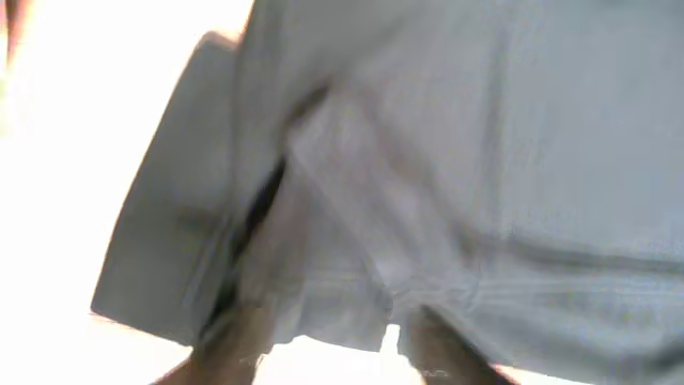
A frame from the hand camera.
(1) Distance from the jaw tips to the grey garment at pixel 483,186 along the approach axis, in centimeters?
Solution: 14.6
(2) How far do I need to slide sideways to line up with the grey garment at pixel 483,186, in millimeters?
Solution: right by 97
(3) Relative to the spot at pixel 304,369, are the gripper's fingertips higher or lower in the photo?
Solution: higher
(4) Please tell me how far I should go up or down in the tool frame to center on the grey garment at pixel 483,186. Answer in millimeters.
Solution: down by 29
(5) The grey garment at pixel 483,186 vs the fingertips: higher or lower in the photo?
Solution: higher
